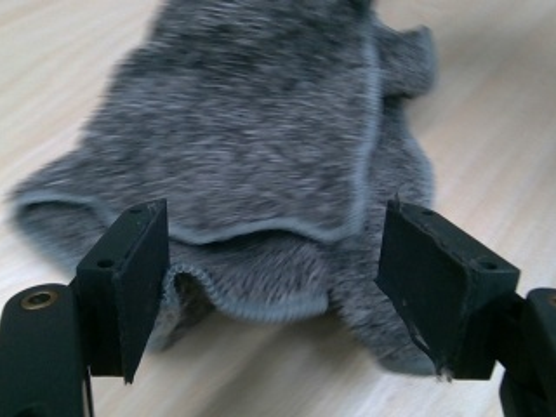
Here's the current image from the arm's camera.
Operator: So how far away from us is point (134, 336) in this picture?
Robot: 7.4cm
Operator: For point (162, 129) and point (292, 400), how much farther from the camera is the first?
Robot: 3.5cm
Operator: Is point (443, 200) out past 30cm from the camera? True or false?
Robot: false
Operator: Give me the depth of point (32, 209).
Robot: 14.4cm
